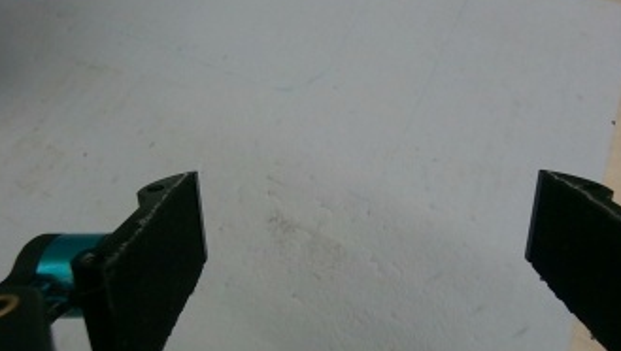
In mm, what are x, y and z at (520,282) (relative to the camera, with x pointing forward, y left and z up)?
(215, -112, -57)

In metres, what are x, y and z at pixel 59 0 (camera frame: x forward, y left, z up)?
(0.349, 0.212, 0.148)

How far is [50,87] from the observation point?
0.300 meters

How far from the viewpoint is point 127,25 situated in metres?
0.329

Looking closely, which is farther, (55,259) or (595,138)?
(595,138)

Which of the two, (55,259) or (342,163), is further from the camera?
(342,163)

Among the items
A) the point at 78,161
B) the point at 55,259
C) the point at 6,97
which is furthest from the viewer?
the point at 6,97

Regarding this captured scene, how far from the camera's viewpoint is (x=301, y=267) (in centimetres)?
22.5

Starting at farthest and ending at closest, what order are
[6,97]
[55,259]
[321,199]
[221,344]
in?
1. [6,97]
2. [321,199]
3. [221,344]
4. [55,259]

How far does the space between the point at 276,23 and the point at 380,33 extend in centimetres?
8.1

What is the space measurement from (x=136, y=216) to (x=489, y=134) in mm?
238

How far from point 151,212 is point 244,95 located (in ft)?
0.709

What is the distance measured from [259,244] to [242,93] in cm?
11.2

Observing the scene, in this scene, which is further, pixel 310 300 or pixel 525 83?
pixel 525 83

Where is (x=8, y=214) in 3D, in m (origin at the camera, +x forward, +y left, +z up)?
(0.251, 0.181, -0.023)

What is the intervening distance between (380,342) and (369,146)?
117 mm

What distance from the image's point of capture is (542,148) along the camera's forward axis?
256mm

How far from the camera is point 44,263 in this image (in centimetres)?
7.2

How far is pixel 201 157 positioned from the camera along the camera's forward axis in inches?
10.36

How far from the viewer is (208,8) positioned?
334 mm

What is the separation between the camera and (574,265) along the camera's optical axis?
86mm

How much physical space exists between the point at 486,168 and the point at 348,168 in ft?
0.279

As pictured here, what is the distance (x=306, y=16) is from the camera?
0.324 metres
